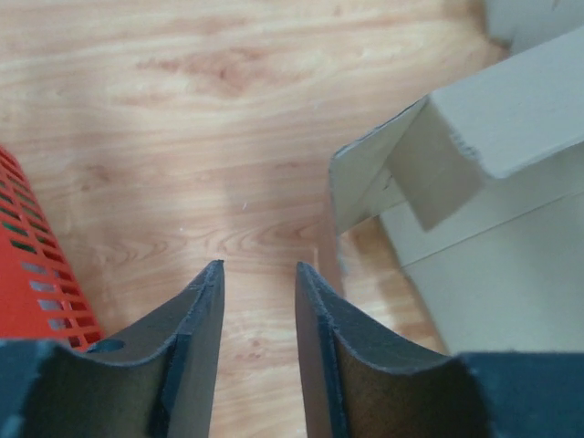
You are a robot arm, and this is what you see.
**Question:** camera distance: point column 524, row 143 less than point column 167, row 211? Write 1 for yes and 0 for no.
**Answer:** 1

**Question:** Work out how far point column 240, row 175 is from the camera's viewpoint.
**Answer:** 38.7 cm

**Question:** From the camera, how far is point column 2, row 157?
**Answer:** 31.8 cm

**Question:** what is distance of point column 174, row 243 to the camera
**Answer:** 36.8 cm

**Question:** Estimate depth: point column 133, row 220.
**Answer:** 36.8 cm

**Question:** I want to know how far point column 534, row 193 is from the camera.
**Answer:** 40.9 cm

